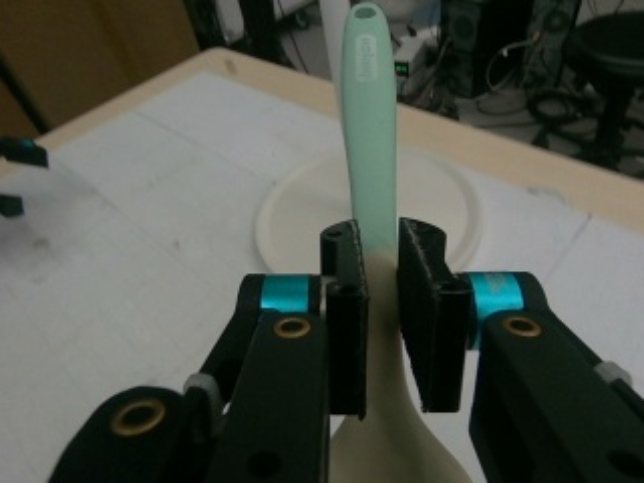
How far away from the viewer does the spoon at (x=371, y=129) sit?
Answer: Estimated at 123 mm.
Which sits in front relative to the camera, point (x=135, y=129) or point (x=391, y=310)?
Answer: Point (x=391, y=310) is nearer the lens.
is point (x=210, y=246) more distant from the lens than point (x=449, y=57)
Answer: nope
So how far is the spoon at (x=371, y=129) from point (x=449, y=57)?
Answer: ~1765 mm
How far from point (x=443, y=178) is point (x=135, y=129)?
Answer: 427 mm or so.
